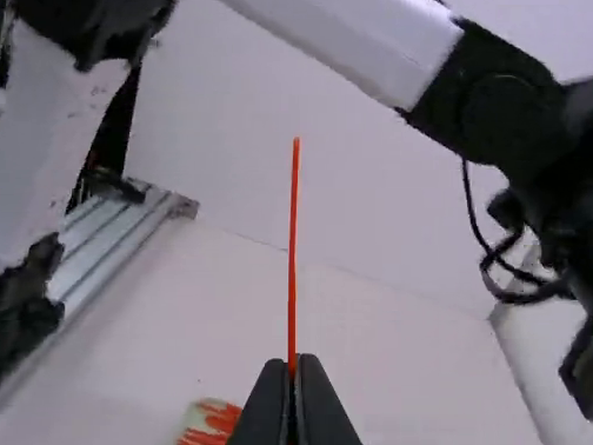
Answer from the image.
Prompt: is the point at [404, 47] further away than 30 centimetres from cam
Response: no

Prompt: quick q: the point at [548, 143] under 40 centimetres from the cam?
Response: yes

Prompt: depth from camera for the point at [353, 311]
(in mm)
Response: 808

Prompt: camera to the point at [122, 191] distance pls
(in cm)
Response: 81.2

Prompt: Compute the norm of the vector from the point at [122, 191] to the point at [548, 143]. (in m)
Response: 0.729

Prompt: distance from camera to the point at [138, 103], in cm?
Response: 82.4

